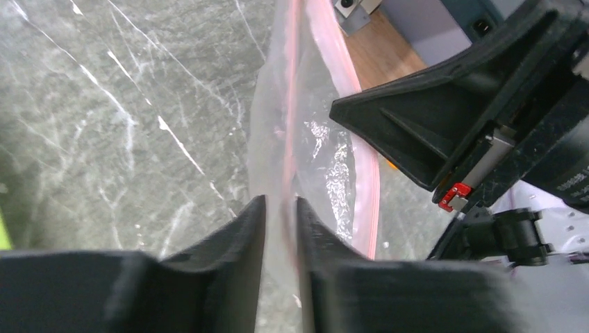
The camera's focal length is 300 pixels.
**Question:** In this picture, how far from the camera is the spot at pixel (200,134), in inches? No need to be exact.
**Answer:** 16 inches.

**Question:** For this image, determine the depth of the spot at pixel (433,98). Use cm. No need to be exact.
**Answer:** 15 centimetres.

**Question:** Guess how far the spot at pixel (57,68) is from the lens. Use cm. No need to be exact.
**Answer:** 37 centimetres.

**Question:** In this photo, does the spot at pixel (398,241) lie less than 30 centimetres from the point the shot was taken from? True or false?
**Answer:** False.

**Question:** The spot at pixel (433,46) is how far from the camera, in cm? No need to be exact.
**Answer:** 70 centimetres.

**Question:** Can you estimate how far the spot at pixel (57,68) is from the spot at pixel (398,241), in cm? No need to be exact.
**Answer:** 55 centimetres.

